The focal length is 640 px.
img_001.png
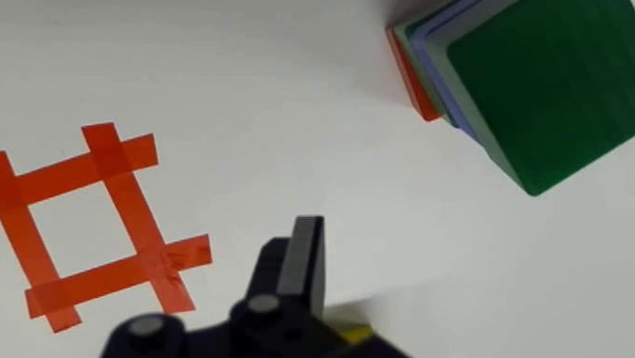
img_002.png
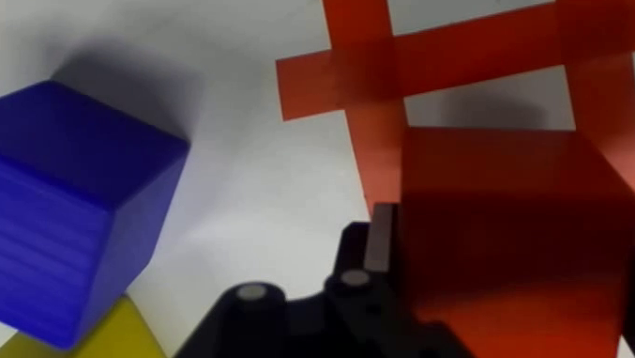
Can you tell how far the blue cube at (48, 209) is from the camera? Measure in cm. Around 16.7 centimetres
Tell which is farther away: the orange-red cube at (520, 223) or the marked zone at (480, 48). The marked zone
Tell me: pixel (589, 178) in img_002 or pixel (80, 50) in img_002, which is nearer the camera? Pixel (589, 178) in img_002
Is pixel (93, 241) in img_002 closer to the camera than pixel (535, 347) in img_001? Yep
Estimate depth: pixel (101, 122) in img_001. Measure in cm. Around 37.7 centimetres
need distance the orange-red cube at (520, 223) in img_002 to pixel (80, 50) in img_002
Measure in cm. Around 14.4 centimetres
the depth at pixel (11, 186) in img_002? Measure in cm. Around 16.7 centimetres
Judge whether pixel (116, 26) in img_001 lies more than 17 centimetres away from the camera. Yep
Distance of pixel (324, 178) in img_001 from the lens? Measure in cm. Around 38.3 centimetres
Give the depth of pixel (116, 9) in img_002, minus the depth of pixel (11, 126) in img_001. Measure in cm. -18.2 centimetres
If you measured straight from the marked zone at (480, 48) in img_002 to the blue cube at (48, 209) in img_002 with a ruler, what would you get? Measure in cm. Around 12.2 centimetres
